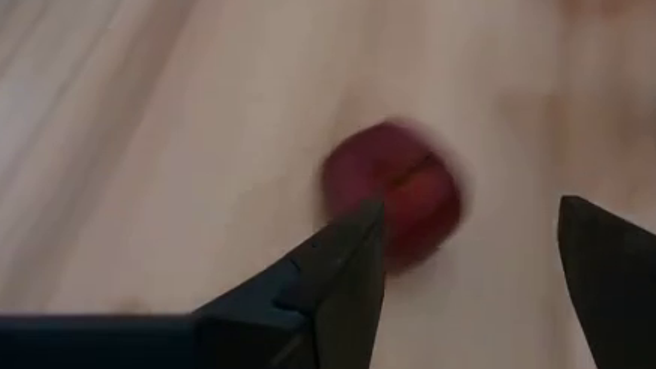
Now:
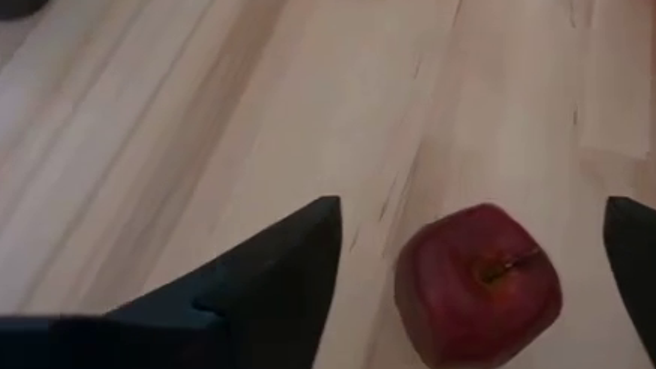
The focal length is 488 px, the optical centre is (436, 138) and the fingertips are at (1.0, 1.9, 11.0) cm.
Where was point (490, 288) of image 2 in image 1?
[393, 190]
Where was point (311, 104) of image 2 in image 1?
[237, 64]
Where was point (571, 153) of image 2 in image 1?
[485, 91]
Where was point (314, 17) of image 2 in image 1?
out of view
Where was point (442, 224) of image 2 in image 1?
[350, 140]
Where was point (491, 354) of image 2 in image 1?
[409, 248]
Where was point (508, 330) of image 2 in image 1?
[413, 223]
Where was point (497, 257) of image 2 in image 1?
[398, 164]
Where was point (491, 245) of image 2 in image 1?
[393, 156]
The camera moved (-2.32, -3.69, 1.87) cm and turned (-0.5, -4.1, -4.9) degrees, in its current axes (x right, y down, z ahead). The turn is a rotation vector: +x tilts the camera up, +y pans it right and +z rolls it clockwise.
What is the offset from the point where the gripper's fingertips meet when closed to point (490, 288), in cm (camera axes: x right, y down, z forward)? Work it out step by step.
Same point in image 1: (393, 190)
Lens distortion: small
With the camera's turn undone = (393, 190) rotated by (0.5, 4.1, 4.9) degrees = (424, 183)
Disparity in y = 183 - 288 = -105 px
Pixels from centre = 183 - 138 = 45 px
Depth = (focal length × move down - pixels from centre × move ahead) / disparity = (488 × (-3.69) - 45 × 1.87) / (-105) = (-1800.72 - 84.15) / (-105) = -1884.87 / (-105) = 18.0 cm
Right of the camera = (x - centre x) × depth / focal length = (490 - 436) × 18.0 / 488 = 2.0 cm
Down from the camera = (y - centre y) × depth / focal length = (288 - 138) × 18.0 / 488 = 5.5 cm
Offset = (right, down, depth) - fingertips = (2.0, 5.5, 18.0) - (1.0, 1.9, 11.0) = (1.0, 3.6, 7.0) cm
Would closing now pinch that exact spot? no
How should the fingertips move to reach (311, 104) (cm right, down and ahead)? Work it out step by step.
Same point in image 1: (237, 64)
Lens distortion: small
With the camera's turn undone = (237, 64) rotated by (0.5, 4.1, 4.9) degrees = (283, 47)
Disparity in y = 47 - 104 = -57 px
Pixels from centre = 47 - 138 = -91 px
Depth = (focal length × move down - pixels from centre × move ahead) / disparity = (488 × (-3.69) - (-91) × 1.87) / (-57) = (-1800.72 - (-170.17)) / (-57) = -1630.55 / (-57) = 28.6 cm
Right of the camera = (x - centre x) × depth / focal length = (311 - 436) × 28.6 / 488 = -7.3 cm
Down from the camera = (y - centre y) × depth / focal length = (104 - 138) × 28.6 / 488 = -2.0 cm
Offset = (right, down, depth) - fingertips = (-7.3, -2.0, 28.6) - (1.0, 1.9, 11.0) = (-8.3, -3.9, 17.6) cm
Would closing now pinch that exact spot? no
